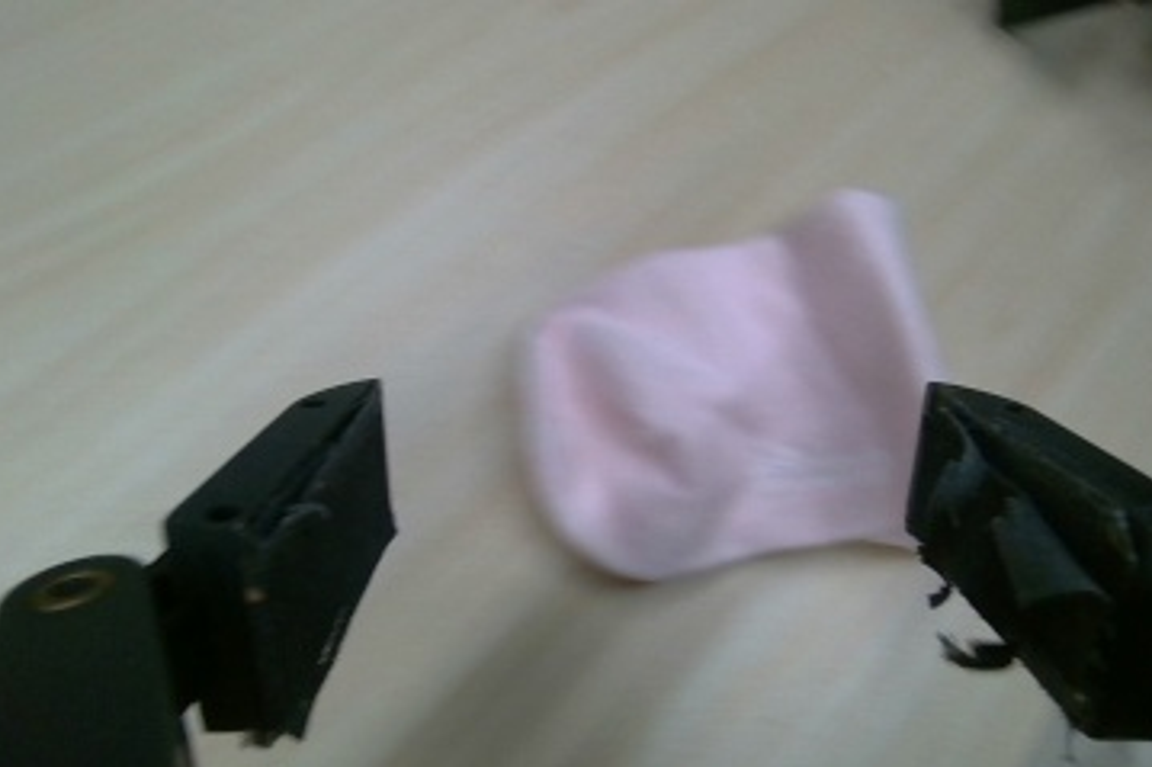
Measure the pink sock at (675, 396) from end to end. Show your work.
Actual span ≈ 11.5 cm
Edge pixels: (527, 418), (934, 360)
Apparent span = √((934 − 527)² + (418 − 360)²) = 411 px
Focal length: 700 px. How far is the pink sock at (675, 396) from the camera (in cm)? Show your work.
Distance = focal length × actual span / apparent span = 700 × 11.5 / 411 = 19.6 cm
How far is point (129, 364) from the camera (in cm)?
17.1
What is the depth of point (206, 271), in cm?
18.4
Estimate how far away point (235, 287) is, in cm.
18.3
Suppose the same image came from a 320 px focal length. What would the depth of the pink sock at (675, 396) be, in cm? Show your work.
Distance = focal length × actual span / apparent span = 320 × 11.5 / 411 = 9.0 cm
